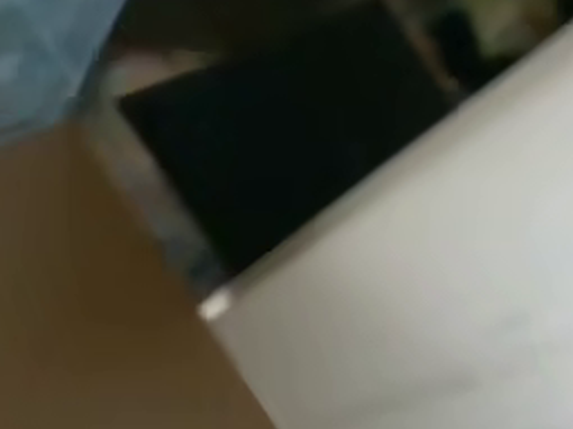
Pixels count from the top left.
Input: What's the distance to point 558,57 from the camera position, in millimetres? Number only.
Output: 645
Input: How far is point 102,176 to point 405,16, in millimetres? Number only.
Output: 525
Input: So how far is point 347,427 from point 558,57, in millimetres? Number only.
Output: 624
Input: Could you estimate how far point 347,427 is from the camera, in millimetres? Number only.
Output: 1058
